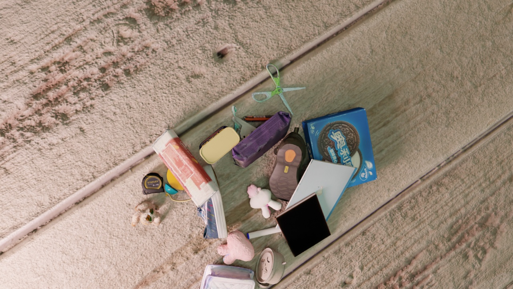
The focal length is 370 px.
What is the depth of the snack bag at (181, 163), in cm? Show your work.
Endpoints: (159, 136), (208, 198)
True size ≈ 22.0 cm
Size in pixels = √((208 - 159)² + (198 - 136)²) = 79 px
Distance from the camera = focal length · true size / size in pixels = 370 · 22.0 / 79 = 103.0 cm
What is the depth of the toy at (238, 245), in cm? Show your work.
Endpoints: (217, 249), (254, 249)
True size ≈ 11.4 cm
Size in pixels = 254 - 217 = 37 px
Distance from the camera = focal length · true size / size in pixels = 370 · 11.4 / 37 = 114.0 cm
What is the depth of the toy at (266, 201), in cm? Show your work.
Endpoints: (247, 188), (270, 216)
True size ≈ 11.2 cm
Size in pixels = √((270 - 247)² + (216 - 188)²) = 36 px
Distance from the camera = focal length · true size / size in pixels = 370 · 11.2 / 36 = 115.1 cm
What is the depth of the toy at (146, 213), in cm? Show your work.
Endpoints: (132, 217), (160, 217)
True size ≈ 8.1 cm
Size in pixels = 160 - 132 = 28 px
Distance from the camera = focal length · true size / size in pixels = 370 · 8.1 / 28 = 107.0 cm
